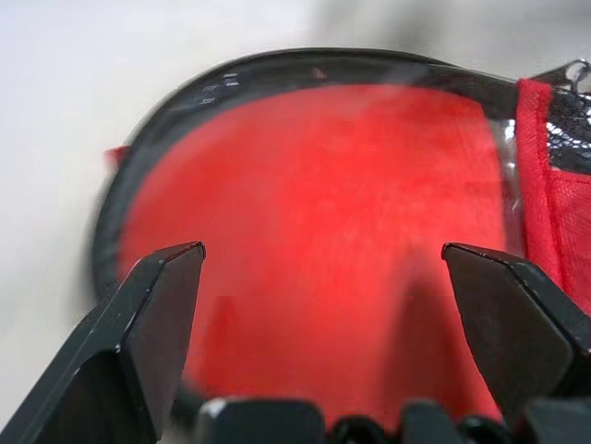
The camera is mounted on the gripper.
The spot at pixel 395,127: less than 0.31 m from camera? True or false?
True

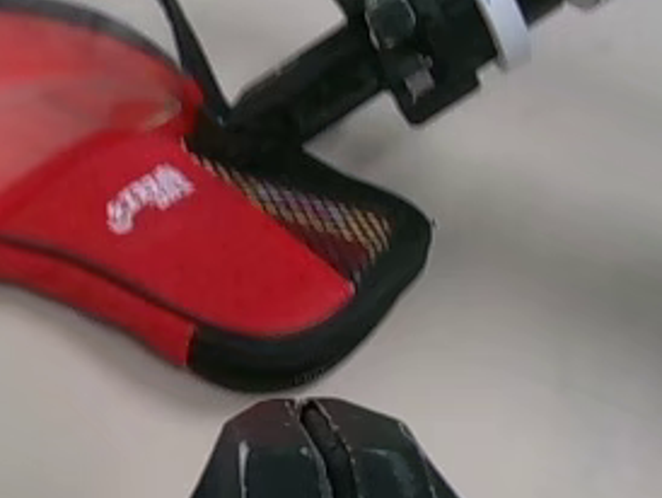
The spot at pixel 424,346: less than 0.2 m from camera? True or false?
False

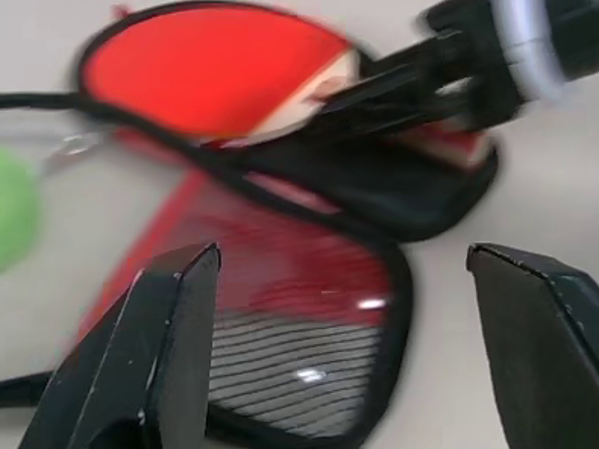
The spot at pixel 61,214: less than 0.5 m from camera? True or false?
True

